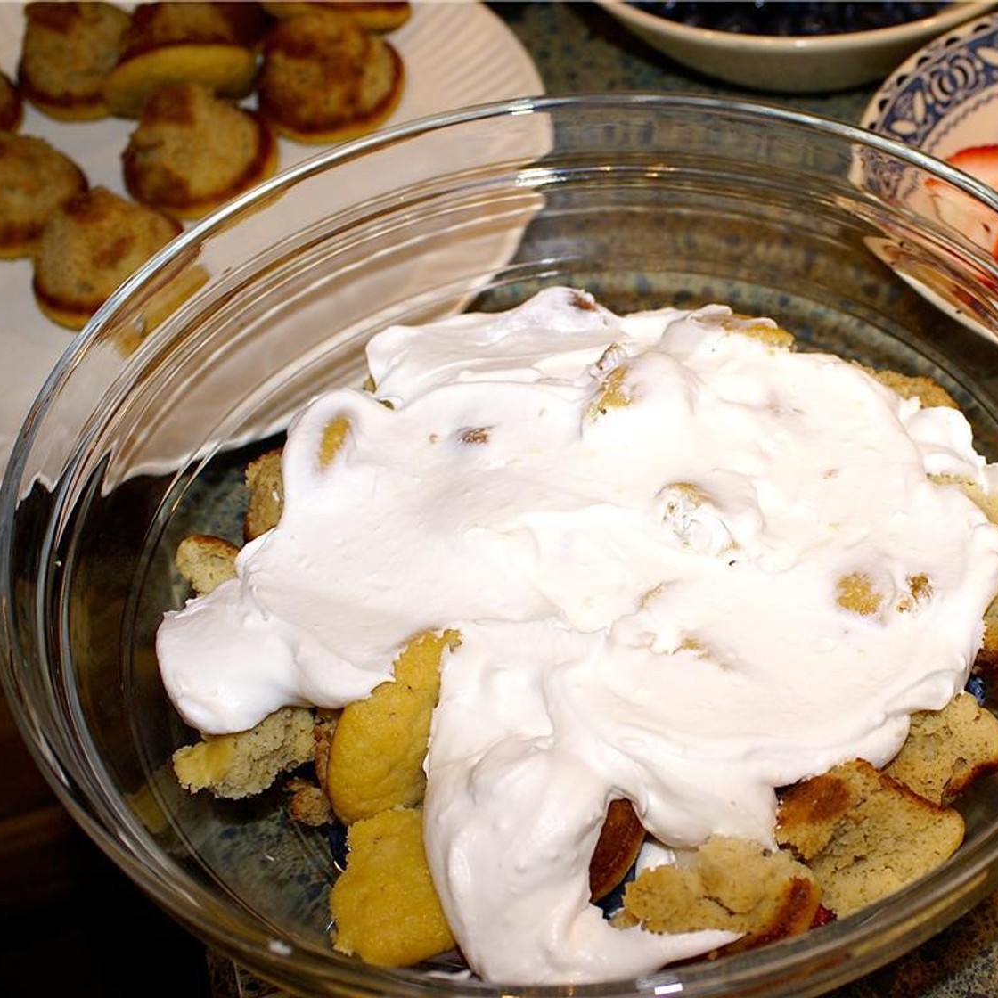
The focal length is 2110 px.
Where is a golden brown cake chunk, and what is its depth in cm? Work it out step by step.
Pixel: (727, 894)
Edge pixels: (626, 896), (820, 891)
Apparent size = √((820 − 626)² + (896 − 891)²) = 194 px
True size ≈ 3.8 cm
Distance from the camera = focal length × true size / apparent size = 2110 × 3.8 / 194 = 41.3 cm
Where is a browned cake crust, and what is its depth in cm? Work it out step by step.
Pixel: (195, 151)
Edge pixels: (123, 162), (275, 138)
Apparent size = √((275 − 123)² + (162 − 138)²) = 154 px
True size ≈ 4.6 cm
Distance from the camera = focal length × true size / apparent size = 2110 × 4.6 / 154 = 63.0 cm
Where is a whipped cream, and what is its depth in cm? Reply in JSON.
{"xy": [609, 595], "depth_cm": 43.6}
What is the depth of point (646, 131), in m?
0.53
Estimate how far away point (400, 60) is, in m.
0.66
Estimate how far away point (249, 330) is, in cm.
53.1
